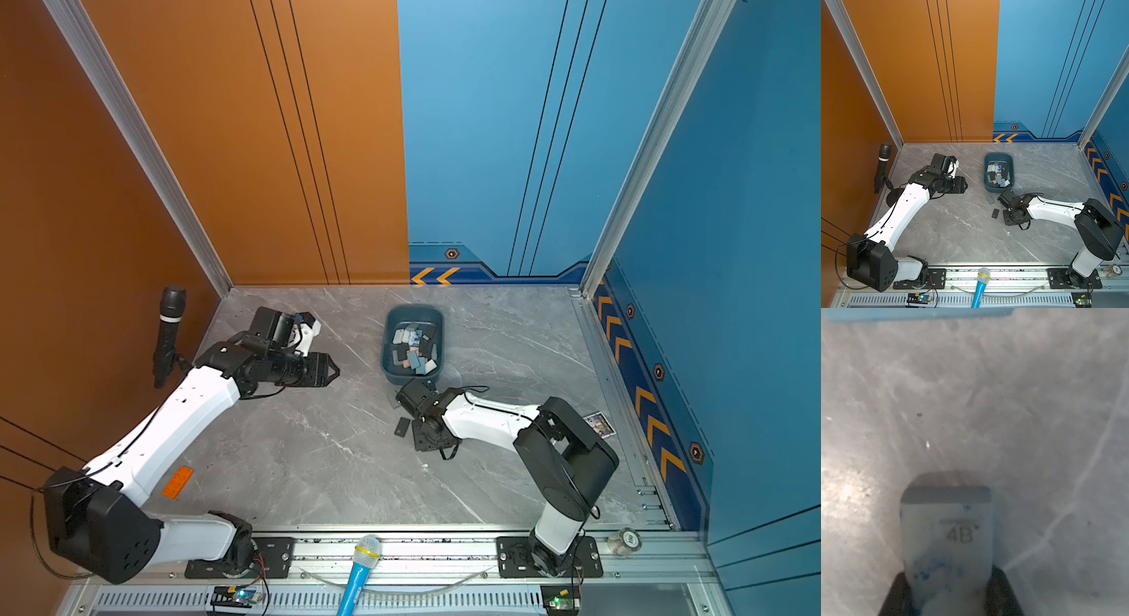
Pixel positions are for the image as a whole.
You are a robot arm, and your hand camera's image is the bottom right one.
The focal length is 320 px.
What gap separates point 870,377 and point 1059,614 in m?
0.089

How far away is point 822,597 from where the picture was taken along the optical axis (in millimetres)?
105

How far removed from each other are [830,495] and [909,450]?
27 millimetres

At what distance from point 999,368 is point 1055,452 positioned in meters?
0.027

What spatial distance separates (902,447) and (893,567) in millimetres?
36

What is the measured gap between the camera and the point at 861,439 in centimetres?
8.7

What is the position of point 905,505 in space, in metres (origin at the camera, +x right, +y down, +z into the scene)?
(-0.019, 0.010, 0.085)

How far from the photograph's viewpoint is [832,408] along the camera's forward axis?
0.084 metres

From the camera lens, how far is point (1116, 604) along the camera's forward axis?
110mm

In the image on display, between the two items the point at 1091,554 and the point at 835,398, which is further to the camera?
the point at 1091,554

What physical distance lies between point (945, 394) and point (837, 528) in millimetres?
50

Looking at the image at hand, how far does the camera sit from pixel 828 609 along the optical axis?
10.6 centimetres

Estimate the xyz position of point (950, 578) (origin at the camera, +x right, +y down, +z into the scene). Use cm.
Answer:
(-0.7, 2.8, 9.1)

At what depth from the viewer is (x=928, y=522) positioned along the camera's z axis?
86 mm

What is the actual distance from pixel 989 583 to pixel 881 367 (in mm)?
62

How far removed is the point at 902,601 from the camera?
0.085 m

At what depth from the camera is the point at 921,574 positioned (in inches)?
3.56

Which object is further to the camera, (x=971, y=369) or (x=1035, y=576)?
(x=1035, y=576)

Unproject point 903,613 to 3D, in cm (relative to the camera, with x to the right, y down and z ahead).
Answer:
(-1.8, 3.3, 8.2)

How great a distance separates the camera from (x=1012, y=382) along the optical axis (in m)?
0.084
